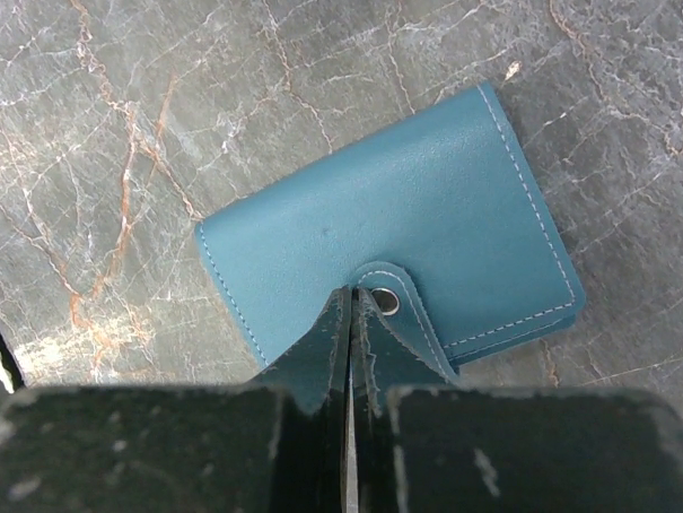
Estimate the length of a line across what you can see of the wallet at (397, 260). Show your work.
True size ~ 10.1 cm
Edges: (242, 330), (542, 196)
Apparent size = sqrt((542 - 242)**2 + (330 - 196)**2) = 329 px
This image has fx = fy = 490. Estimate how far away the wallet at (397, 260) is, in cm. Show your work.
Depth = focal length * true size / apparent size = 490 * 10.1 / 329 = 15.0 cm
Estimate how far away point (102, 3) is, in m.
0.167
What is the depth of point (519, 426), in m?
0.032
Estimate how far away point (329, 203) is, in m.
0.149
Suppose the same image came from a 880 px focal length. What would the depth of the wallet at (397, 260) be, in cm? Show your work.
Depth = focal length * true size / apparent size = 880 * 10.1 / 329 = 27.0 cm
